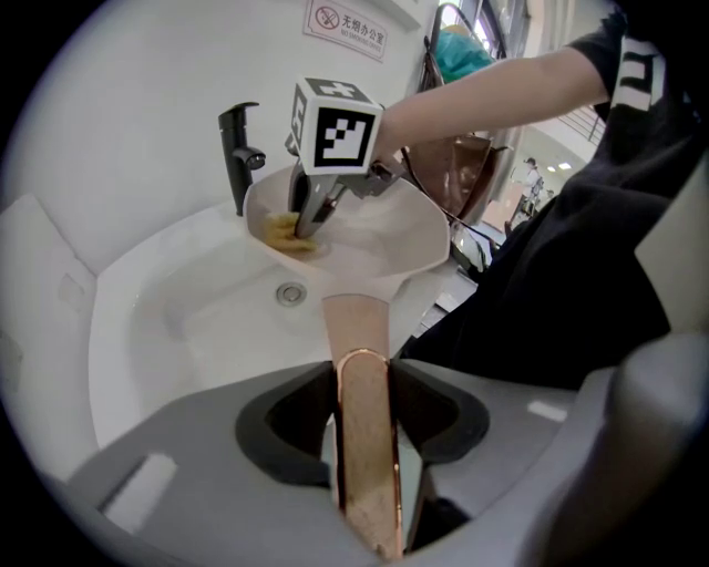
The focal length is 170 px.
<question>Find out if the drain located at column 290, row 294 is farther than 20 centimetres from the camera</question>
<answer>yes</answer>
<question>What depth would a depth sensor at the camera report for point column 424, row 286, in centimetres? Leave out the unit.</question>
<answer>23.6</answer>
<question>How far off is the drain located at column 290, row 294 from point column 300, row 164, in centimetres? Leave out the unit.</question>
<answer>21.2</answer>
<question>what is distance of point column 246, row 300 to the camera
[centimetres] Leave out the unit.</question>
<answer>26.2</answer>
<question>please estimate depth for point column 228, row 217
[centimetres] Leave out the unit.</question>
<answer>25.9</answer>
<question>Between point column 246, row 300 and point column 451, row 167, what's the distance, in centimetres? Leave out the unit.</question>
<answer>61.6</answer>
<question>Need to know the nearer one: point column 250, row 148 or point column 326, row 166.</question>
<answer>point column 326, row 166</answer>
